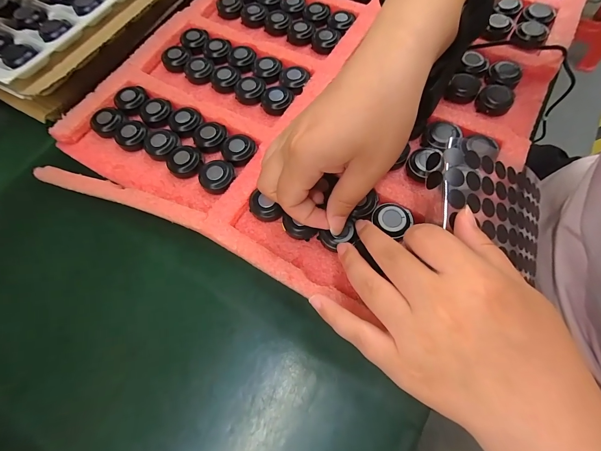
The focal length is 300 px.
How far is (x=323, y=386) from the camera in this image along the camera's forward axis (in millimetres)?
212

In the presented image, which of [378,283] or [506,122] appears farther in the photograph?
[506,122]

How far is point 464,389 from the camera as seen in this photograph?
146 millimetres

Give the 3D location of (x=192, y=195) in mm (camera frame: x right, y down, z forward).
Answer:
(-94, -26, 259)

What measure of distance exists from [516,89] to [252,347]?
332 mm

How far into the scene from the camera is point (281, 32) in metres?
0.331

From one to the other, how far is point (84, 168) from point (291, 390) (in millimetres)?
264

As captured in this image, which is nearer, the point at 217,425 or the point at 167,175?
the point at 217,425

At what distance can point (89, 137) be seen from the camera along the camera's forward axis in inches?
11.28

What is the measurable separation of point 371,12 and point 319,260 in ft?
0.921

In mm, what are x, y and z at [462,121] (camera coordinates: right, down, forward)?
(143, -92, 263)

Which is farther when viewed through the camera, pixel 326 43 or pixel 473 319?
pixel 326 43

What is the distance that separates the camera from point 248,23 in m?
0.339

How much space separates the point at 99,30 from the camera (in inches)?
12.29

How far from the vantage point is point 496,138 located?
254mm

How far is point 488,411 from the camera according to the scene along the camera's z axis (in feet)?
0.469

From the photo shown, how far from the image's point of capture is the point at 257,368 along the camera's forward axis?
0.714ft

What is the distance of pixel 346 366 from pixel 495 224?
14.8 cm

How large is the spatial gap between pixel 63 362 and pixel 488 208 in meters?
0.327

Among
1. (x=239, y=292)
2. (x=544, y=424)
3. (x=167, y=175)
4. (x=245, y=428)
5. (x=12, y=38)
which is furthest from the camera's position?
(x=12, y=38)

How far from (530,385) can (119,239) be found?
29.4 centimetres

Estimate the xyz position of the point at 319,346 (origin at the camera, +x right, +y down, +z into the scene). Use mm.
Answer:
(14, 91, 225)

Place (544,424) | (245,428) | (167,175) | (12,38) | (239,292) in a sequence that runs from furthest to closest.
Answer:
(12,38)
(167,175)
(239,292)
(245,428)
(544,424)
